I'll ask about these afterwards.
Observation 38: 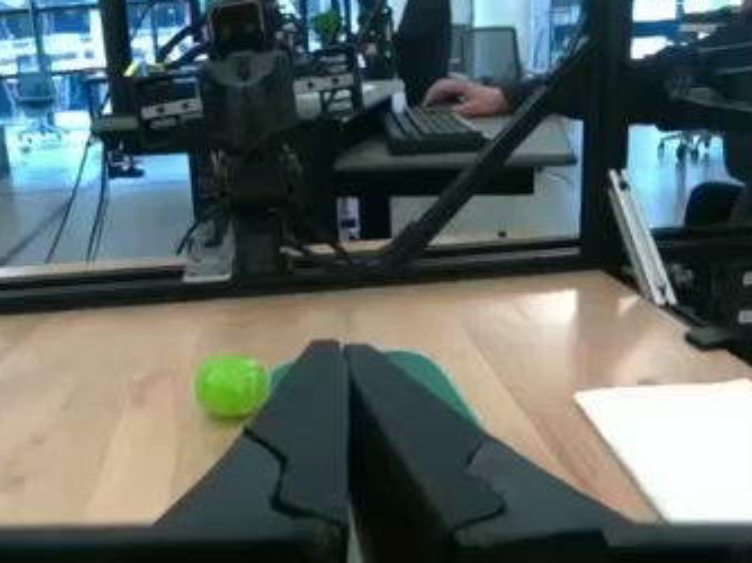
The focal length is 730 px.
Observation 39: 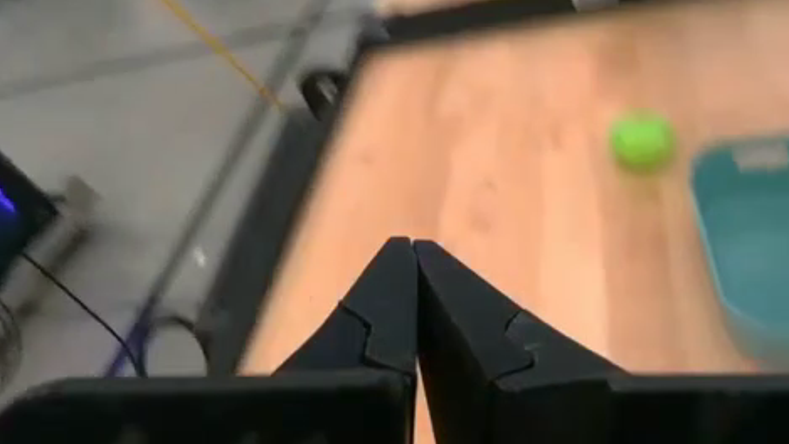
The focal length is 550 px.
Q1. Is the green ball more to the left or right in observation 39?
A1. right

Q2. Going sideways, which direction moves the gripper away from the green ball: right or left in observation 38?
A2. right

